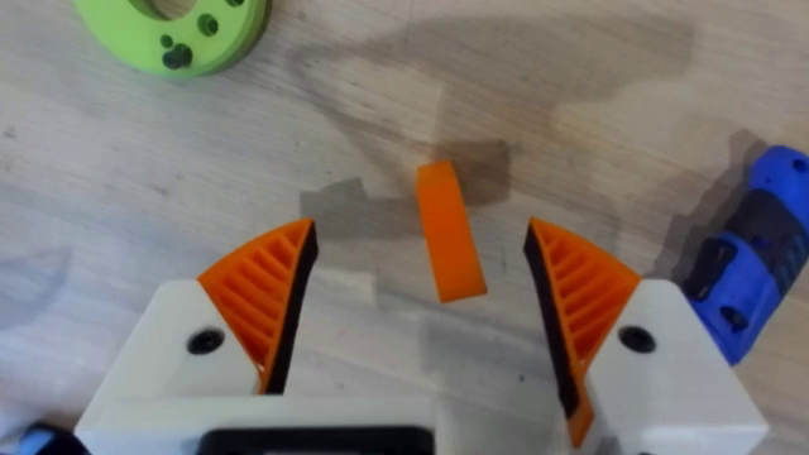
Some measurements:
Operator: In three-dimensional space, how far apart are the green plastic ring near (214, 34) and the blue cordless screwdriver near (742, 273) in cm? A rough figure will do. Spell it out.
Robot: thirty centimetres
